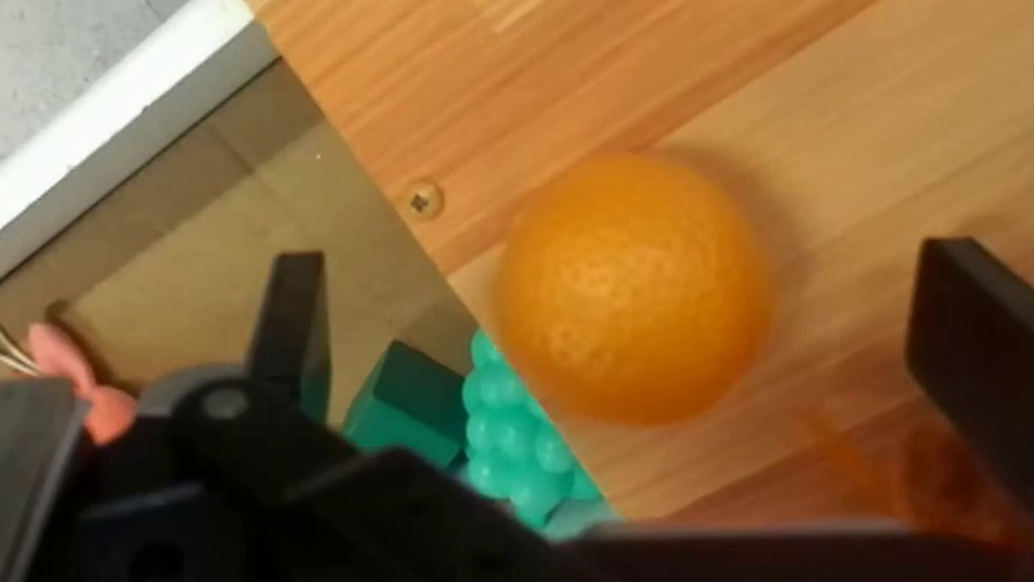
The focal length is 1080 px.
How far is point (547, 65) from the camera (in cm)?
18.0
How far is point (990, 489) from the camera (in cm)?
16.1
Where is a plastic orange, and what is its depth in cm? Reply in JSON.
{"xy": [634, 289], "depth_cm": 15.3}
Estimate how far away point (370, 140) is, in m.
0.195
